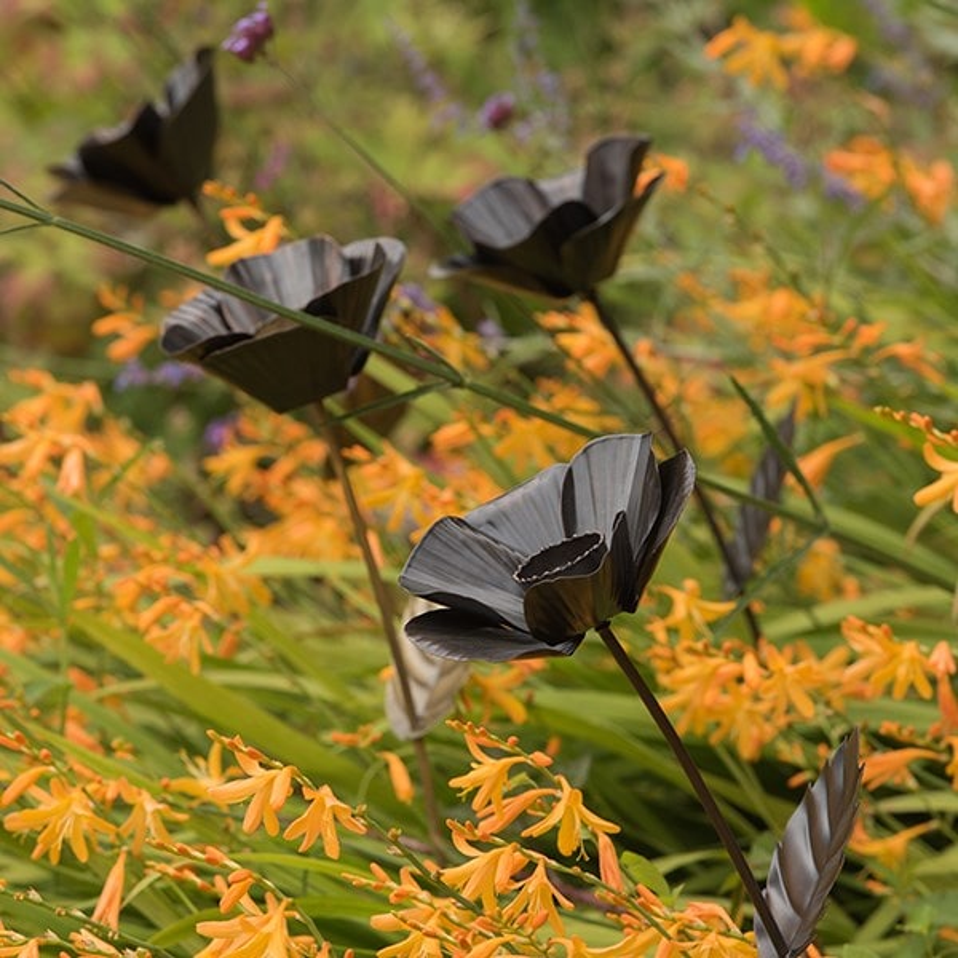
depth to the dark poppy petal at pixel [478, 637]:
77.3 cm.
depth to the black metal poppy flower at pixel [550, 554]:
76.7 cm.
depth to the dark metal leaf at pixel [754, 514]:
104.4 cm.
depth to the spot at [637, 538]:
77.6 cm.
depth to the spot at [599, 599]:
75.2 cm.
